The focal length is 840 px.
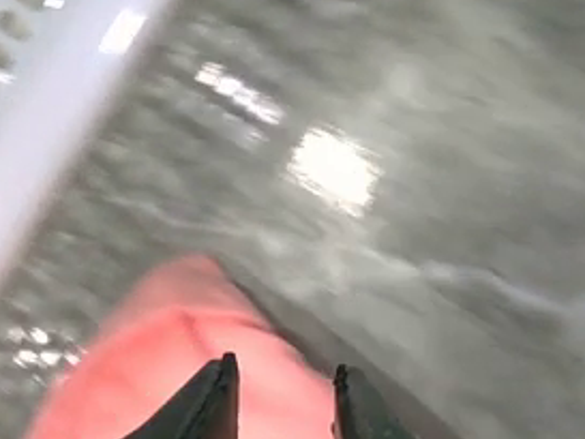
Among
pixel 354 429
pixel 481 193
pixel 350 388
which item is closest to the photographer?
pixel 354 429

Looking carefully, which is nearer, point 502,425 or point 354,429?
point 354,429

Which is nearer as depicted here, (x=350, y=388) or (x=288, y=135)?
(x=350, y=388)

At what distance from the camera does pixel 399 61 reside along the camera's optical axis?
230 millimetres

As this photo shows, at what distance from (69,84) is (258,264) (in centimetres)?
7.3

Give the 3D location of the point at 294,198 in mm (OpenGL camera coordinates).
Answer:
(1, 6, -234)

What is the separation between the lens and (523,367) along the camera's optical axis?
226 millimetres

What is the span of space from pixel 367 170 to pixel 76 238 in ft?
0.281

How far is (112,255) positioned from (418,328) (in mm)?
89

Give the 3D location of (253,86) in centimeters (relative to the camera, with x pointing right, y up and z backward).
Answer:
(-1.0, 3.6, -23.5)

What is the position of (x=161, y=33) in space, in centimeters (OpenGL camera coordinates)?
(-3.6, 5.1, -23.8)

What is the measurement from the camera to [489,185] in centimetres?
22.7

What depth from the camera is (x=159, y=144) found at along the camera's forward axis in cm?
23.9

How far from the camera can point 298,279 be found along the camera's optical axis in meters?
0.235

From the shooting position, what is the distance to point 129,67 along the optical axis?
239 mm

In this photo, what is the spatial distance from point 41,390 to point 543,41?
172 mm

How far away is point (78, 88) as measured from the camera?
0.239 metres

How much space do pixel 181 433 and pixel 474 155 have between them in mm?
145

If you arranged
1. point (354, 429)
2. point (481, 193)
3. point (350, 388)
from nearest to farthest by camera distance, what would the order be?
point (354, 429), point (350, 388), point (481, 193)

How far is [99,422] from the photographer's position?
0.235 m

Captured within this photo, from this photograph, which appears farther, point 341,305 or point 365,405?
point 341,305

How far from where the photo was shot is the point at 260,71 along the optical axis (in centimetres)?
23.5

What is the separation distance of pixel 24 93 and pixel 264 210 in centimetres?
7.5
